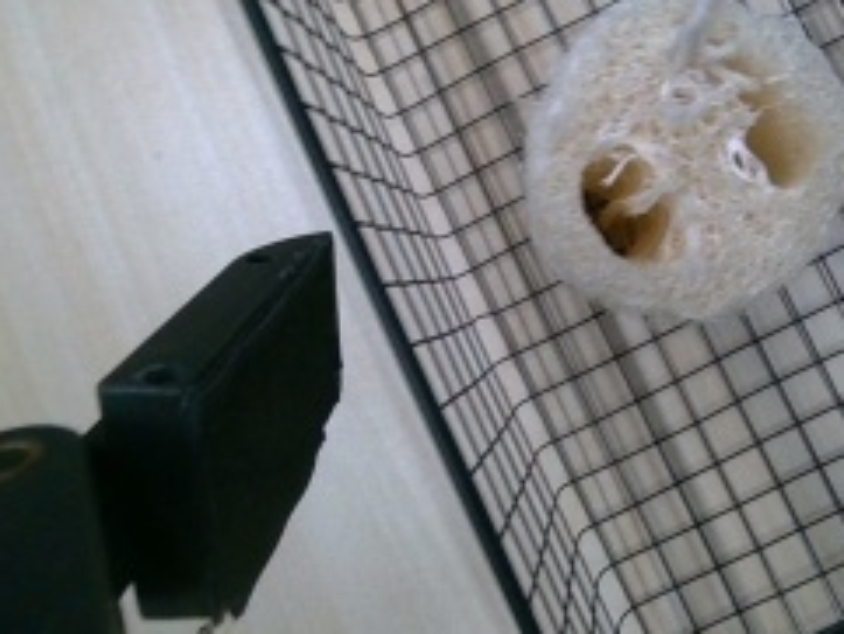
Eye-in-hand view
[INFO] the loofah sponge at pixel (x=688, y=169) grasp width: 0.059 meters
